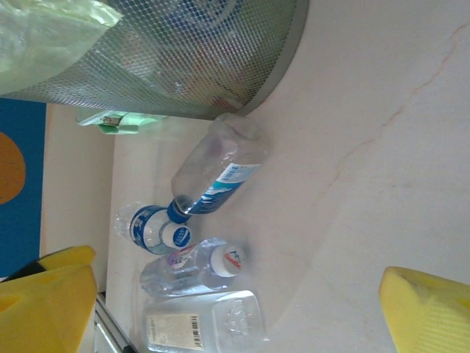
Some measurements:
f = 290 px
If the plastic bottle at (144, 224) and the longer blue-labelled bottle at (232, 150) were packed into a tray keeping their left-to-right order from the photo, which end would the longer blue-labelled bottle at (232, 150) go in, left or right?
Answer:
right
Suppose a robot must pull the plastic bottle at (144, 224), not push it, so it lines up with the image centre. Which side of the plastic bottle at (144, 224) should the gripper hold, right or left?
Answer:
right
